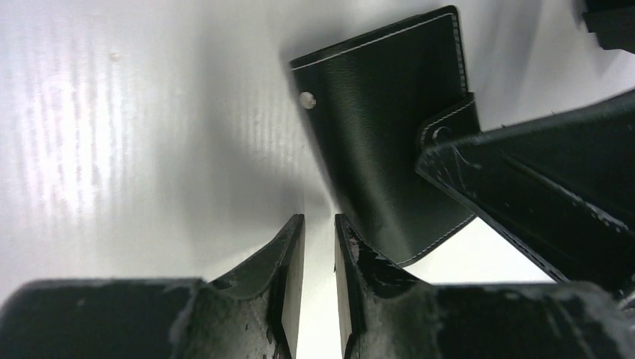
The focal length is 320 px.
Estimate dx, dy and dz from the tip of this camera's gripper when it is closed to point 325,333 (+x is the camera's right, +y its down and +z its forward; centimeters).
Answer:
(0.3, 6.6, 2.9)

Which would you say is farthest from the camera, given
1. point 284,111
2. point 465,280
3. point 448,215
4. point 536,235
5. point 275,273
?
point 465,280

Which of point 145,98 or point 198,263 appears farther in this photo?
point 198,263

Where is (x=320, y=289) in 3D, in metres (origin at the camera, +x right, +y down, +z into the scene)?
(-0.001, 0.056, 0.168)

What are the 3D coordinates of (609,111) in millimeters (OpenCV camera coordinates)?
(86, -21, 96)

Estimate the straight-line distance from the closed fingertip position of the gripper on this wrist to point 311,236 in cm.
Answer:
1.2

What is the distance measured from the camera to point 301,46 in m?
0.130

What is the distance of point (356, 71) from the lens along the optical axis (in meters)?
0.130

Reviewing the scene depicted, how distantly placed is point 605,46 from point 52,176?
0.297 metres

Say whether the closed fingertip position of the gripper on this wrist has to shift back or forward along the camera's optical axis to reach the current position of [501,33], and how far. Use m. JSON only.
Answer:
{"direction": "forward", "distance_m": 0.022}

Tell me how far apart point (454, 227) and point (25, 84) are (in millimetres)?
189

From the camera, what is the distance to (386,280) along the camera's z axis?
0.247 ft

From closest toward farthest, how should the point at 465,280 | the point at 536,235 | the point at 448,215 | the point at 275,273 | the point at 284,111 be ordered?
1. the point at 275,273
2. the point at 536,235
3. the point at 284,111
4. the point at 448,215
5. the point at 465,280

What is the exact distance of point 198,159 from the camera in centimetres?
12.6

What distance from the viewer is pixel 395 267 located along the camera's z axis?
8.6 cm

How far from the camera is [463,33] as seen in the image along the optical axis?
0.529 ft

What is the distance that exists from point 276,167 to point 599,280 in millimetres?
120

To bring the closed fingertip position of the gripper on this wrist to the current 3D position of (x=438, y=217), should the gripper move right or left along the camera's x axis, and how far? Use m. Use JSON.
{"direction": "right", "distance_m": 0.062}

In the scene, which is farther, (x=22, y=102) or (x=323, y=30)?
(x=323, y=30)

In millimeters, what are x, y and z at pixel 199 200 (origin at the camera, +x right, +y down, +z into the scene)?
(-50, 8, 130)

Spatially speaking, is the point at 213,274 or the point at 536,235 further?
the point at 213,274

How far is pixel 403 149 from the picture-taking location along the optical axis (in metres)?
0.149

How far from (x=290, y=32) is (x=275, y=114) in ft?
0.107

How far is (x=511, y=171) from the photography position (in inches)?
4.64

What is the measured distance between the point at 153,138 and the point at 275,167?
0.048 meters

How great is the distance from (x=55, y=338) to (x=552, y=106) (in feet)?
0.829

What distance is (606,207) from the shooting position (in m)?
0.099
